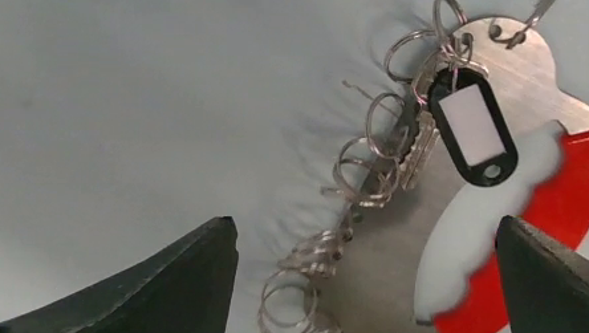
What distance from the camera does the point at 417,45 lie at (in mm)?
190

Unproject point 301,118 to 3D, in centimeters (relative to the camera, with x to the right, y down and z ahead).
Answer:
(0.3, -1.7, 20.8)

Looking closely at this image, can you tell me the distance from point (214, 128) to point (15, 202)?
0.089 metres

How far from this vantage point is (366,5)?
0.187 m

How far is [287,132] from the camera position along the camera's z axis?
0.211 meters

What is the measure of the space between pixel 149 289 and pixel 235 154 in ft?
0.403

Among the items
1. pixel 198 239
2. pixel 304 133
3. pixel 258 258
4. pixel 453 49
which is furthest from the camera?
pixel 258 258

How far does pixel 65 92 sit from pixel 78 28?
25 mm

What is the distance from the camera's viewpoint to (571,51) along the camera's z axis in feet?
0.602

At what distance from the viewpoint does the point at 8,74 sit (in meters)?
0.215

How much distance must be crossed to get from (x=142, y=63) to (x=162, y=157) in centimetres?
3.6

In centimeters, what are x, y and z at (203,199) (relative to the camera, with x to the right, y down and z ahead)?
(-3.4, 1.3, 22.9)

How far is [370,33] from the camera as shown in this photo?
7.50 inches

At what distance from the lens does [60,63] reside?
21.0cm

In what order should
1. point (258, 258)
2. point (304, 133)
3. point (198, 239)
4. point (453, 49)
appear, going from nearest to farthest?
point (198, 239) < point (453, 49) < point (304, 133) < point (258, 258)

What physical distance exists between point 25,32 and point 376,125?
0.408ft

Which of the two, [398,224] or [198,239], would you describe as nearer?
[198,239]

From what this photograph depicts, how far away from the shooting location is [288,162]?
8.53 inches

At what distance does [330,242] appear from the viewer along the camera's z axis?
0.230 meters

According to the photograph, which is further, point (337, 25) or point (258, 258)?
point (258, 258)

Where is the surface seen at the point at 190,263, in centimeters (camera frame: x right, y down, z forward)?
(-1.9, 1.8, 11.3)

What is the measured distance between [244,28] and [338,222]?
82 mm

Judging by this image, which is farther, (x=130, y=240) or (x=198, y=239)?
(x=130, y=240)
